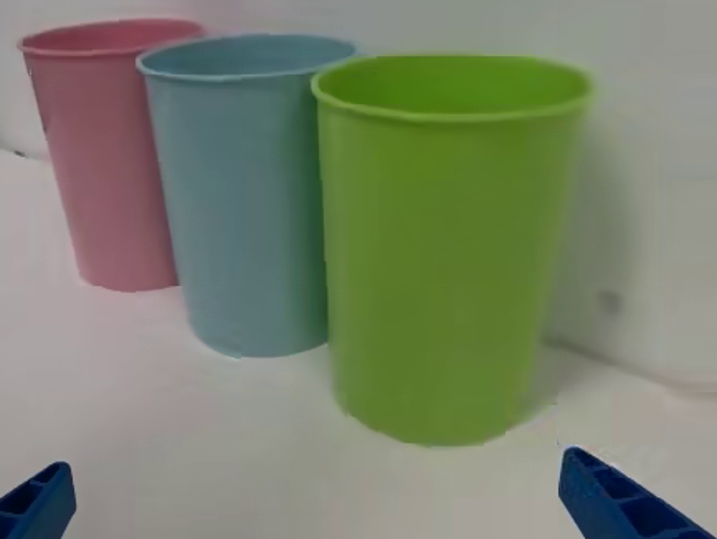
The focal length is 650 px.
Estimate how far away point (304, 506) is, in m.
0.392
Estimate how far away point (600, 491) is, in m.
0.123
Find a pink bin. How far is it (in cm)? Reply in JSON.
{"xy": [90, 96], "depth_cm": 52.0}
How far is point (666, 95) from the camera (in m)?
0.402
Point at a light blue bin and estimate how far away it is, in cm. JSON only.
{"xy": [237, 144], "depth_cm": 43.0}
